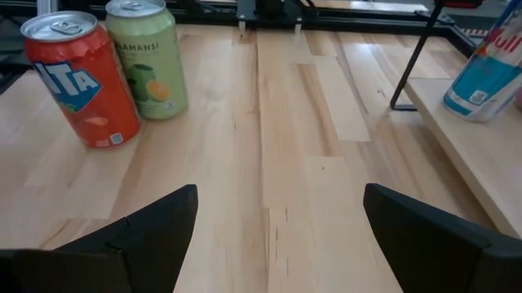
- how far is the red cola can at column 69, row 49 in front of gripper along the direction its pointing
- About 12.5 cm.
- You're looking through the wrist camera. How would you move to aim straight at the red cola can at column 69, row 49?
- Left 16.1 cm, up 5.7 cm.
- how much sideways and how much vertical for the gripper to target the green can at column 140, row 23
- Left 11.9 cm, up 7.9 cm.
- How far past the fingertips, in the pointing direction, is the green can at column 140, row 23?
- About 16.6 cm.
